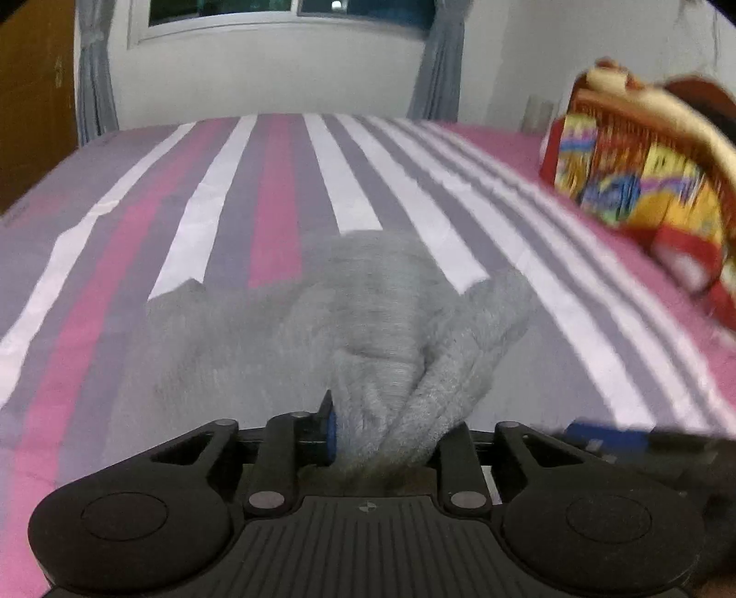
How far is the spot at (278, 109) from me, looking through this camera (millimetres)? No need to be exact. Return JSON.
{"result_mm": 1442}

Work out how far the spot at (200, 333) is from the camera's viewpoint. Report lengths in millimetres. No need to be exact. Return JSON.
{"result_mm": 234}

Camera distance of the spot at (341, 97) (millimetres)? No need to be exact. Return JSON.
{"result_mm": 1489}

Estimate, in the real 3D scene, the distance from the spot at (460, 197) to the spot at (200, 333). Report lengths in millimetres. No need to be exact. Return JSON.
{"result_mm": 452}

what is distance of the spot at (606, 305) to the camera
Report lengths in millimetres. No need to be exact. Return JSON.
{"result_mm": 353}

